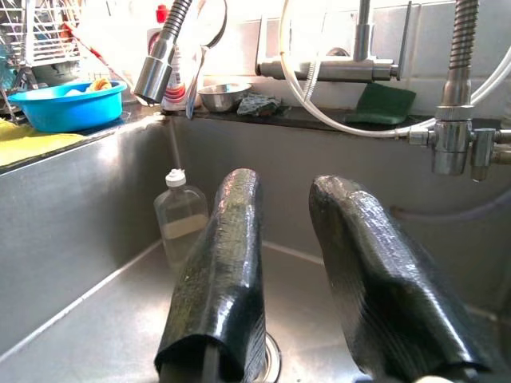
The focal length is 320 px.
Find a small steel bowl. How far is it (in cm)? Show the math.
Location: (224, 97)
Edge pixels: (200, 98), (243, 98)
Apparent span = 243 - 200 = 43 px
True span ≈ 7.1 cm
Depth = focal length * true span / apparent span = 320 * 7.1 / 43 = 52.8 cm
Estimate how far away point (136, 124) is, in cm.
50.7
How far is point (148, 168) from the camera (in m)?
0.538
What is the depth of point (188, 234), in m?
0.497
